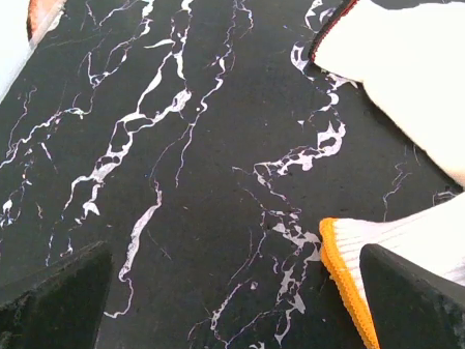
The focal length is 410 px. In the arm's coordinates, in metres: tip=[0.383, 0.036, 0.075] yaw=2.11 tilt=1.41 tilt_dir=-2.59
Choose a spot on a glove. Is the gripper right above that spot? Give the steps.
Glove: pixel (444, 68)
Spot straight below the gripper: (249, 306)
Error right in the picture ~ 0.121 m
Error up in the picture ~ 0.134 m
Picture right, in the arm's axes = (cos(yaw), sin(yaw)) = (cos(2.11), sin(2.11)) = (-0.513, 0.858)
Picture up, in the arm's axes = (-sin(yaw), cos(yaw)) = (-0.858, -0.513)
Move = error right * picture right + error up * picture up = 0.121 * (-0.513, 0.858) + 0.134 * (-0.858, -0.513) = (-0.177, 0.035) m
New position = tip + move = (0.383, 0.036) + (-0.177, 0.035) = (0.206, 0.071) m
Length of the move = sqrt((-0.177)**2 + 0.035**2) = 0.180 m
Lined up (within 0.02 m)? 0.180 >= 0.02, so no
